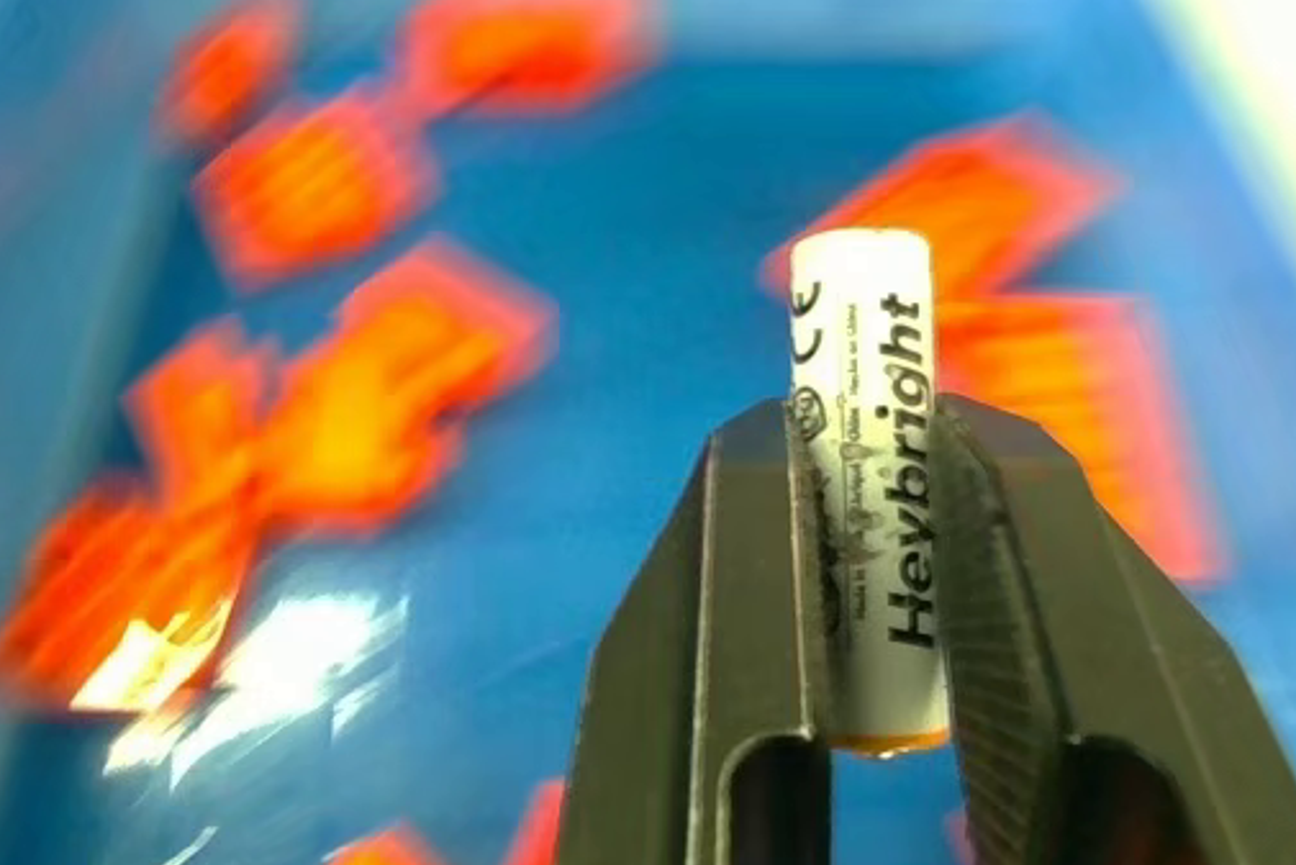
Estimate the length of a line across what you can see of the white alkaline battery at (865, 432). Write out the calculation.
Physical size ~ 4.7 cm
Edge pixels: (858, 229), (876, 749)
Size in pixels = sqrt((876 - 858)**2 + (749 - 229)**2) = 520 px
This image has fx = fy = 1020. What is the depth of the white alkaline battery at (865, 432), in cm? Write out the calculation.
Depth = focal length * physical size / size in pixels = 1020 * 4.7 / 520 = 9.2 cm
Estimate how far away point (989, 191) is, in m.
0.23
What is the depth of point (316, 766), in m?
0.16
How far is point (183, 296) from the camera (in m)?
0.20
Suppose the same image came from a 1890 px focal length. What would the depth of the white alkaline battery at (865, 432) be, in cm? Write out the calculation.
Depth = focal length * physical size / size in pixels = 1890 * 4.7 / 520 = 17.1 cm
